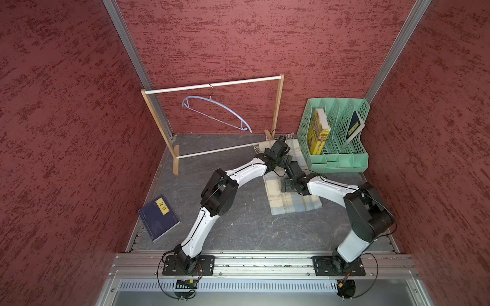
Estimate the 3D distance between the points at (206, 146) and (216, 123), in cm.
16.6
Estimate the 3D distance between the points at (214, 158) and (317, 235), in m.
0.678
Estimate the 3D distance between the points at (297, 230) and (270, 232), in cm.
12.9
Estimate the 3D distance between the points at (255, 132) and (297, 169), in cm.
57.0
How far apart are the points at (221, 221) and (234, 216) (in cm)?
6.8
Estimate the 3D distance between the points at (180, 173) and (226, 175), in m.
0.535
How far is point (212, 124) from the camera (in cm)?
121.1
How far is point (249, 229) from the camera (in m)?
0.853
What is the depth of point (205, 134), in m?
1.237
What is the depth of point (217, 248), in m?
0.798
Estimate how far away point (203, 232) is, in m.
0.618
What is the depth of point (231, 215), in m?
0.891
